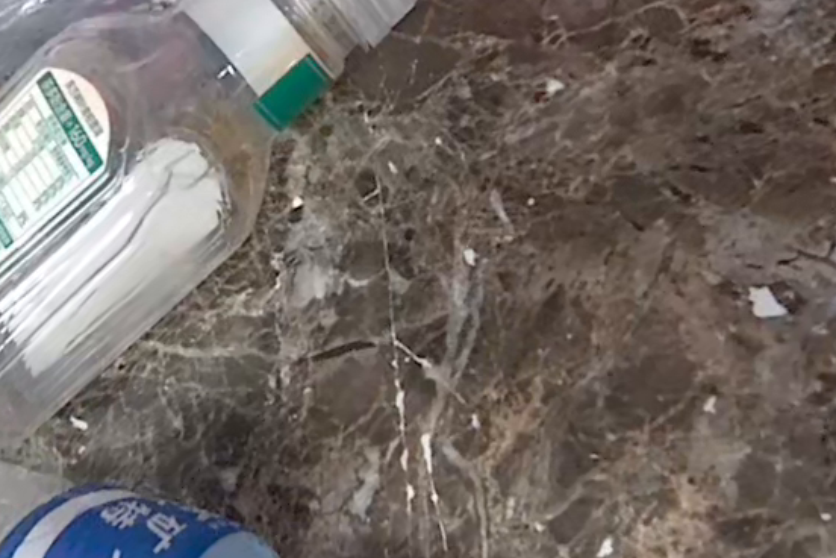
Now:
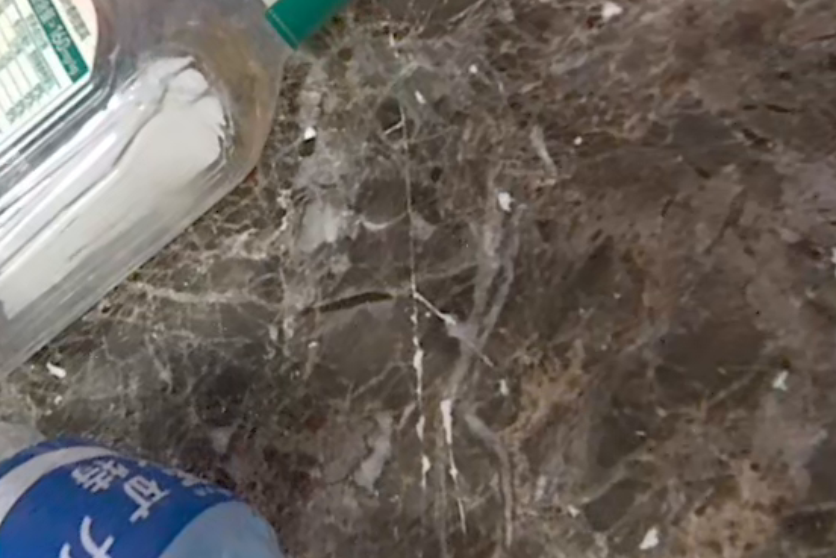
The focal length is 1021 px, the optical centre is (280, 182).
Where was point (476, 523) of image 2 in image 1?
[456, 542]
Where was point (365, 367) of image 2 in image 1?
[354, 408]
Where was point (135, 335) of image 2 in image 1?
[149, 389]
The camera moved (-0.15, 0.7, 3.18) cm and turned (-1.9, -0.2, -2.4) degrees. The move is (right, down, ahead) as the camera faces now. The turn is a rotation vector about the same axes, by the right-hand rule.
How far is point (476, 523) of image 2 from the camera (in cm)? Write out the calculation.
Same point in image 1: (456, 542)
Lens distortion: small, but non-square pixels can throw off triangulation
Estimated depth ≈ 21.1 cm
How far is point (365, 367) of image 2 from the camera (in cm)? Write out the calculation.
Same point in image 1: (354, 408)
Lens distortion: small, but non-square pixels can throw off triangulation
Estimated depth ≈ 22.7 cm
